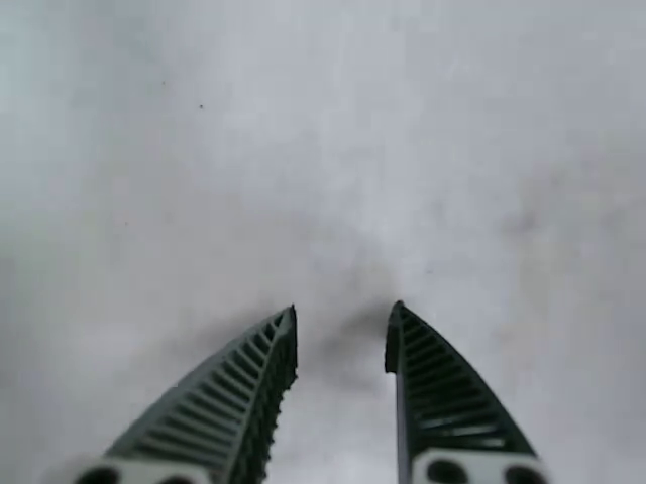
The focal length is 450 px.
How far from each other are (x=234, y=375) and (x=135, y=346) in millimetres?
54

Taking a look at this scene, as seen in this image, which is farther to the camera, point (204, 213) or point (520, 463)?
point (204, 213)

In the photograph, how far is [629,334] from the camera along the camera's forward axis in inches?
4.95

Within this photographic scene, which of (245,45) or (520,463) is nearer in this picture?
(520,463)

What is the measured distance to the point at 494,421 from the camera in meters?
0.09

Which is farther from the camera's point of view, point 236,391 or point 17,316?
point 17,316

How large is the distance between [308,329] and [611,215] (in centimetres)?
8.9

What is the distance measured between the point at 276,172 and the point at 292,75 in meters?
0.03

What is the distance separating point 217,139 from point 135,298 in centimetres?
5.3

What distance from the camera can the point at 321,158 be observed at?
0.13 m

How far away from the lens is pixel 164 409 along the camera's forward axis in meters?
0.08

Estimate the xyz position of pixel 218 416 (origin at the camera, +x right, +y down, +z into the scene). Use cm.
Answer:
(-1.9, 3.2, 8.4)

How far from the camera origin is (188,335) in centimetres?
13.6

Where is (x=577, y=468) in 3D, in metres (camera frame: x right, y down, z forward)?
(0.072, 0.064, 0.129)

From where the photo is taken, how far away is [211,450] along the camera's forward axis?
7.7 cm

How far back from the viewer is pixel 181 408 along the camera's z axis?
8.6 cm

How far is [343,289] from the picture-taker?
5.18 inches

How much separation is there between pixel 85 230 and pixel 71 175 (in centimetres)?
1.7

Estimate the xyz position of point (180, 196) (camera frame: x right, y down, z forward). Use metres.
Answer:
(-0.042, -0.014, 0.134)

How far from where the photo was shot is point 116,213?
135 millimetres

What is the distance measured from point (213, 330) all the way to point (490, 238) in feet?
0.28
